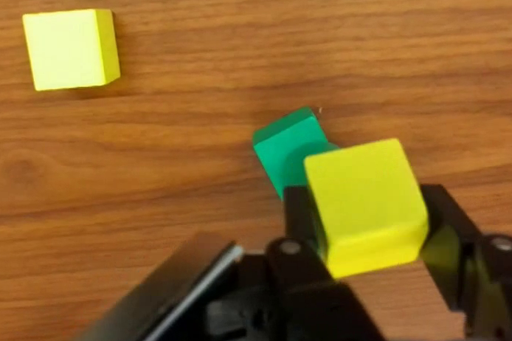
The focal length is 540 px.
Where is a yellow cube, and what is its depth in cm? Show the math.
Position in the image: (69, 35)
Opposite edges: (68, 11), (75, 87)
Apparent size = sqrt((75 - 68)^2 + (87 - 11)^2) = 76 px
Physical size: about 3.0 cm
Distance from the camera = focal length * physical size / apparent size = 540 * 3.0 / 76 = 21.3 cm
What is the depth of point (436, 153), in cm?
26.3
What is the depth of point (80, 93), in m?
0.252
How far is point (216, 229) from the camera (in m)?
0.271
